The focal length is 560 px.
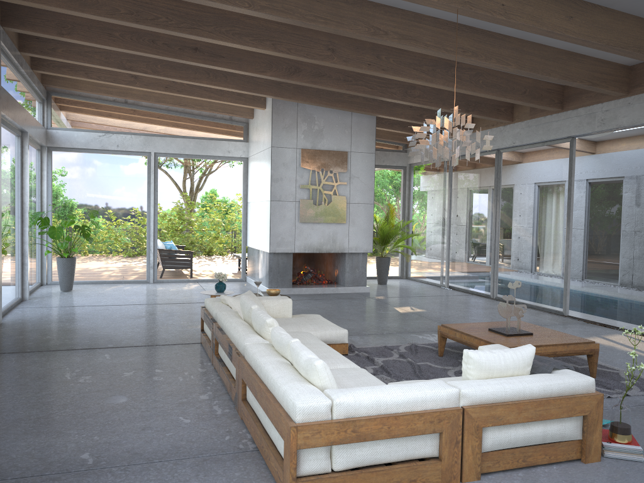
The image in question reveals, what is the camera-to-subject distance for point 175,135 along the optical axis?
11510 mm

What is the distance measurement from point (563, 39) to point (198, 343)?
16.5 ft

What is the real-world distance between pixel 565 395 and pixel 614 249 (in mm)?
10940

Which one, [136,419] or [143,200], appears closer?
[136,419]

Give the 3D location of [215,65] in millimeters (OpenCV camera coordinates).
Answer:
(-1508, -2496, 7892)

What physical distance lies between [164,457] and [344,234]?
24.7ft

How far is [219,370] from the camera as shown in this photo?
16.1ft

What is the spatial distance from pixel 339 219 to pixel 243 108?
3146 mm

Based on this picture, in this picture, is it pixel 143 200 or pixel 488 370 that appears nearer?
pixel 488 370

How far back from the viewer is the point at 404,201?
13.3m

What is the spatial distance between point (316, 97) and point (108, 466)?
7553 mm

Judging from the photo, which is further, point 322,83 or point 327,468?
point 322,83

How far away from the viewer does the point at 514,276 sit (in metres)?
9.74

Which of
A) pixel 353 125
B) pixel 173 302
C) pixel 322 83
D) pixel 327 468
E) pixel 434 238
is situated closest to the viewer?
pixel 327 468

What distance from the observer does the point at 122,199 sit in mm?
11289

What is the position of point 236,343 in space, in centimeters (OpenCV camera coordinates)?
(-66, 78, 431)

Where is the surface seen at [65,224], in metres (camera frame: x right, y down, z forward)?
(-4.32, -0.28, 9.40)

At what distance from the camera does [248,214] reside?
472 inches

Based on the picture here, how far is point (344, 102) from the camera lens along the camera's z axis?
386 inches

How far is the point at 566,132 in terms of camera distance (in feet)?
27.6

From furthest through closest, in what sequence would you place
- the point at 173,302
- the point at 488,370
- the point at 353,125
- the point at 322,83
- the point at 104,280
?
the point at 104,280 → the point at 353,125 → the point at 173,302 → the point at 322,83 → the point at 488,370

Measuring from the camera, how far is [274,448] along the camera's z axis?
3151mm

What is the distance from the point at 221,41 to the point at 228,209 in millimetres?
5563
